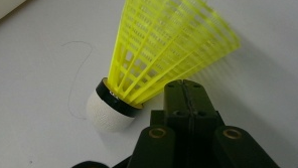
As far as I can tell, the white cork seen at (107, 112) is 100mm from the camera.
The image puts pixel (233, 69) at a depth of 124mm.
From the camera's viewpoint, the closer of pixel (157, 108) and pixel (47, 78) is pixel (157, 108).
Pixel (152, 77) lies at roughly 96mm from the camera.
